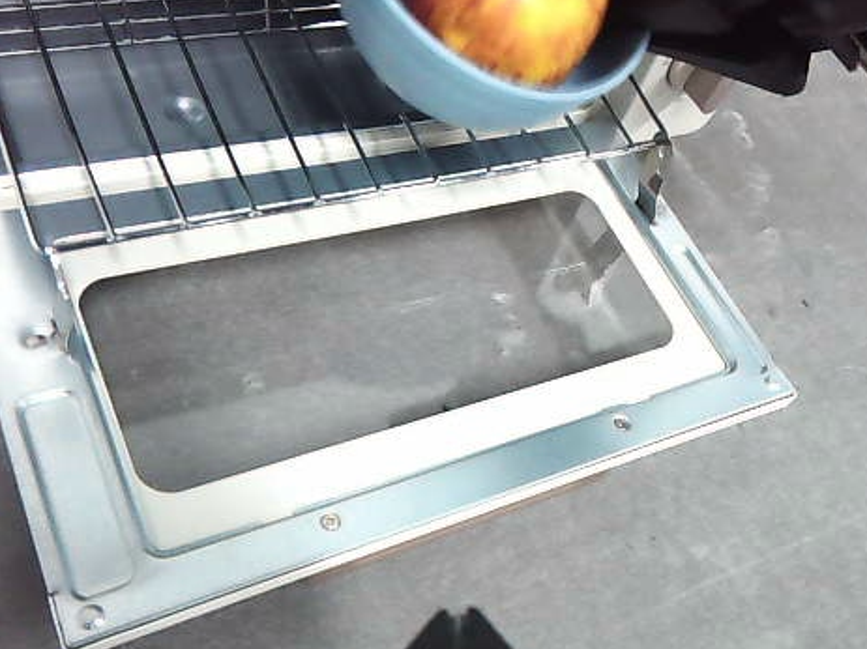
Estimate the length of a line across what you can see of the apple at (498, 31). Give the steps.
Real size ≈ 5.7 cm
Edges: (431, 31), (598, 31)
Apparent size = 598 − 431 = 167 px
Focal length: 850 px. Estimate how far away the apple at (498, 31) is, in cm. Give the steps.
Distance = focal length × real size / apparent size = 850 × 5.7 / 167 = 29.0 cm
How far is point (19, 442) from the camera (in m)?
0.269
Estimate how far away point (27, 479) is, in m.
0.264
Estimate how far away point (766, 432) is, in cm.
40.6
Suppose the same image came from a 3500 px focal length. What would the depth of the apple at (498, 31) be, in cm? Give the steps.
Distance = focal length × real size / apparent size = 3500 × 5.7 / 167 = 119.5 cm
